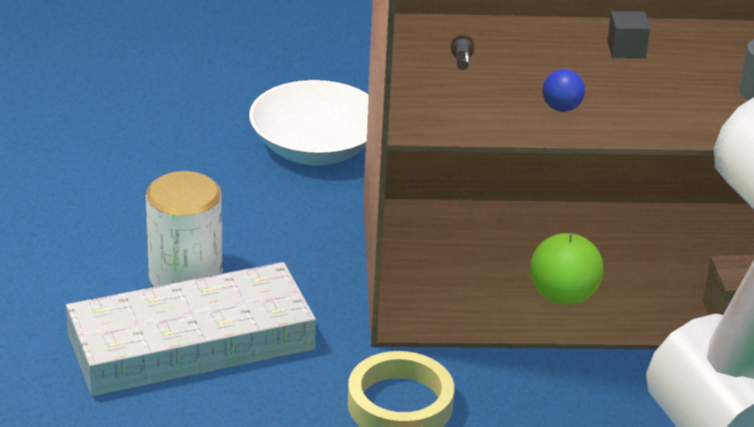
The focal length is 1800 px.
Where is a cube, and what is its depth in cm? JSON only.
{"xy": [629, 35], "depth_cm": 175.6}
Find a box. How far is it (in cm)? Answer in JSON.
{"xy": [189, 328], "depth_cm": 171.2}
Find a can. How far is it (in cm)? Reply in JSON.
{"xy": [183, 228], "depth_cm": 175.6}
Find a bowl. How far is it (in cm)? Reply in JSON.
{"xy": [312, 121], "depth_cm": 207.8}
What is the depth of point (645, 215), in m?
1.954
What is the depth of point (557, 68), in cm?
175.1
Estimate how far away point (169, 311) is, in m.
1.731
